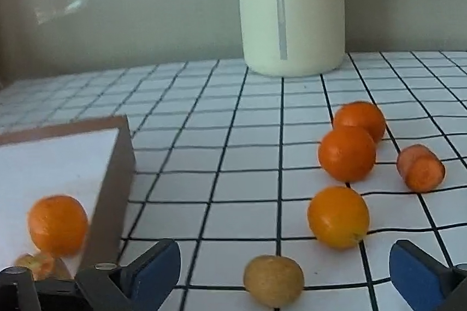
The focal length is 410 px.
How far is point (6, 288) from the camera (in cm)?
7.6
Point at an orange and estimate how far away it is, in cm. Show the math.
Location: (338, 217)
Edges: (309, 202), (367, 231)
Apparent size = sqrt((367 - 309)**2 + (231 - 202)**2) = 65 px
True size ~ 3.5 cm
Depth = focal length * true size / apparent size = 410 * 3.5 / 65 = 22.1 cm
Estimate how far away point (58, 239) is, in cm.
20.5
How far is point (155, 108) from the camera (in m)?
0.44
